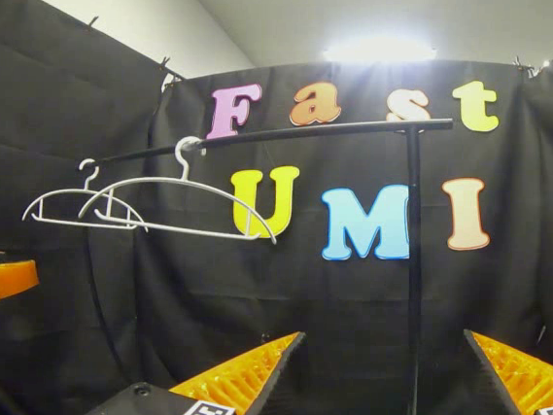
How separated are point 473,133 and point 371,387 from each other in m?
1.214

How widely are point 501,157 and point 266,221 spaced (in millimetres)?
958

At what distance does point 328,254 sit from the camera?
112.7 cm

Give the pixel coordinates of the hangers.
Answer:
(80, 206)

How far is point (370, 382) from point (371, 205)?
786 mm

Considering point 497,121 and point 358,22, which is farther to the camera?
point 358,22

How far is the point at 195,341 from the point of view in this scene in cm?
120.0

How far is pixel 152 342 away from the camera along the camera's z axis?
124.1cm

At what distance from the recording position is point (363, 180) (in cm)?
113.0

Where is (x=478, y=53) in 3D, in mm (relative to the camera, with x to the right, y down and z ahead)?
(1834, -1781, 2260)

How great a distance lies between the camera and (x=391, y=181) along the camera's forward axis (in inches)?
42.91

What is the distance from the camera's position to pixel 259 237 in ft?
4.006

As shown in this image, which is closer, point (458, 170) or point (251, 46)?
point (458, 170)

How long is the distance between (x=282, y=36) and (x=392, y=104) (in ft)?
7.062

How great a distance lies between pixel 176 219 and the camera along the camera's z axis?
133.3 centimetres

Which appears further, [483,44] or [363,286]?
[483,44]

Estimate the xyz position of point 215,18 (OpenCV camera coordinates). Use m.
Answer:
(-0.796, -2.020, 2.542)

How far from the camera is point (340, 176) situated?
1.168 metres
